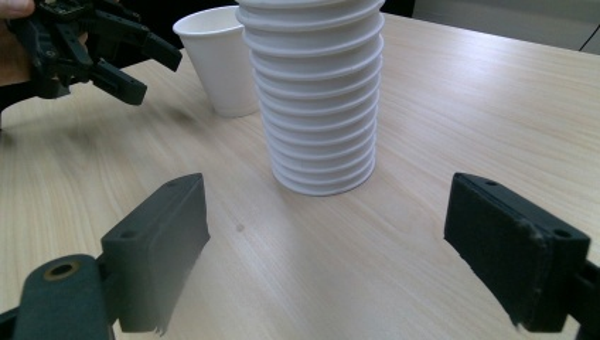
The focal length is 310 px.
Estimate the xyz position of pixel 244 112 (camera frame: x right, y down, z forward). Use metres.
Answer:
(-0.060, -0.061, 0.333)

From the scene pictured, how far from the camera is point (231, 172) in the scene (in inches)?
10.45

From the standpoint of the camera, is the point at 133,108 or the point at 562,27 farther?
the point at 562,27

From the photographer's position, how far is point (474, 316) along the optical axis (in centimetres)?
15.9

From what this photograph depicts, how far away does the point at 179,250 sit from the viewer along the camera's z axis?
0.078 meters

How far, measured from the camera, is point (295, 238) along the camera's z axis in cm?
20.6

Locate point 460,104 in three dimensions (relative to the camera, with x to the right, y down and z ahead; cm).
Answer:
(16.3, -6.6, 31.1)

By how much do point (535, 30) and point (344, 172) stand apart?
154.7 cm

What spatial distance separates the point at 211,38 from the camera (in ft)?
0.891

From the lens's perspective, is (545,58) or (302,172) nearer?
(302,172)

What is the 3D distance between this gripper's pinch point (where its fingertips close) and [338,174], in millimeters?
112

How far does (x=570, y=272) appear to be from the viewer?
63 millimetres

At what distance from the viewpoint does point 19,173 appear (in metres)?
0.300

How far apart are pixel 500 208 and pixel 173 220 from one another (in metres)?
0.080

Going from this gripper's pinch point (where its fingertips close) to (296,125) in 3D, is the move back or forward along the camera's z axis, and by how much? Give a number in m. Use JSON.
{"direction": "forward", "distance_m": 0.084}

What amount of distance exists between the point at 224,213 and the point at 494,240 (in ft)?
0.612

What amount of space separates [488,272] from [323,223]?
138 millimetres

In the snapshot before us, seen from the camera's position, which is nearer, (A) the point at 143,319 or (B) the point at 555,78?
(A) the point at 143,319

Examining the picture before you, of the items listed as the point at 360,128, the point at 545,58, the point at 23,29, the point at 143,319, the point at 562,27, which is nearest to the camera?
the point at 143,319

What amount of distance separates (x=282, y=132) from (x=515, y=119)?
0.737ft

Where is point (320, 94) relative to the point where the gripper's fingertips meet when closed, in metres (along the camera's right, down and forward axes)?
(0.003, -0.051, 0.067)

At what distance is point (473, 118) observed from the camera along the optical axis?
0.289 m

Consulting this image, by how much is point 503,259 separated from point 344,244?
0.423 ft

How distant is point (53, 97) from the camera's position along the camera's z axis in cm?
31.8

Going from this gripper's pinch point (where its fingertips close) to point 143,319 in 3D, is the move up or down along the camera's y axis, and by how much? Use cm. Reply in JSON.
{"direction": "down", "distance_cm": 2.7}

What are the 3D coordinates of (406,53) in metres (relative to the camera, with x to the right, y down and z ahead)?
(0.145, -0.157, 0.414)

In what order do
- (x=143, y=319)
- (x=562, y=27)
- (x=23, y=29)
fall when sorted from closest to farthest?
(x=143, y=319)
(x=23, y=29)
(x=562, y=27)
